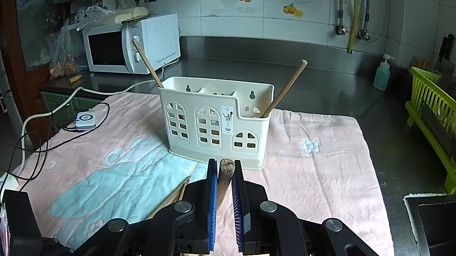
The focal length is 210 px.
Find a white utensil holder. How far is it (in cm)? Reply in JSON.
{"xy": [213, 118], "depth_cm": 34.7}
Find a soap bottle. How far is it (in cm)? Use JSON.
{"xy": [382, 71], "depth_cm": 72.7}
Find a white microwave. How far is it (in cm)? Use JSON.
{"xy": [111, 51], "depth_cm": 89.7}
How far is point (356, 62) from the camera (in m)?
0.902
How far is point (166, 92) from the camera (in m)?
0.355
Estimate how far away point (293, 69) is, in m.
0.967
